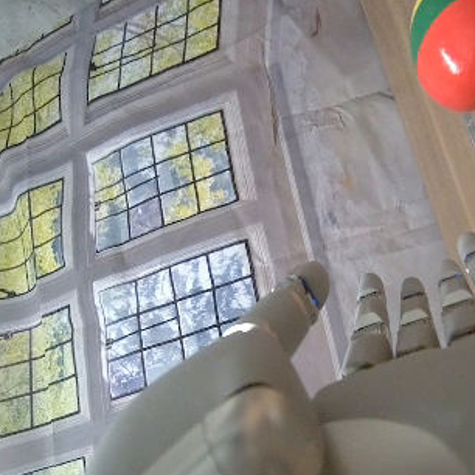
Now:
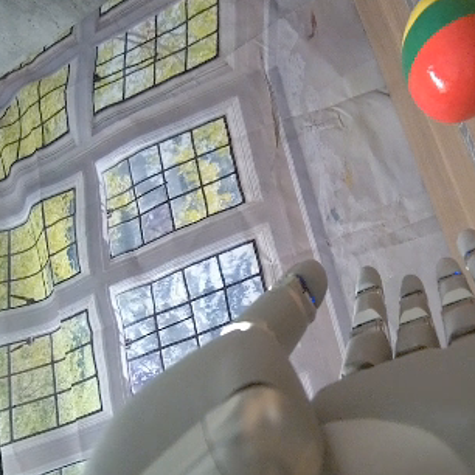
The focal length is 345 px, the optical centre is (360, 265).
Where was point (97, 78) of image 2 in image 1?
[93, 67]
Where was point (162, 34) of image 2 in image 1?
[161, 25]
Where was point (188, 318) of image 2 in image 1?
[173, 319]
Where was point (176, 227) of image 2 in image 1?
[165, 223]
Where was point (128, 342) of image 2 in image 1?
[109, 341]
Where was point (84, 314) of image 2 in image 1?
[66, 310]
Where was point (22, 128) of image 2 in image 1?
[14, 115]
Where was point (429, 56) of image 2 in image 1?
[441, 33]
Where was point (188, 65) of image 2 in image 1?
[186, 57]
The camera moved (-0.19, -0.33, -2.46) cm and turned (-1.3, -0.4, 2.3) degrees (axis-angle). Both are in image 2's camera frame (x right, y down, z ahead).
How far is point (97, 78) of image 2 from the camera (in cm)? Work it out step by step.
Match in image 1: (93, 67)
Lens distortion: small, but non-square pixels can throw off triangulation
Depth ≈ 71.5 cm
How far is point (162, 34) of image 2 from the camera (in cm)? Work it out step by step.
Match in image 1: (161, 25)
Lens distortion: small, but non-square pixels can throw off triangulation
Depth ≈ 69.9 cm
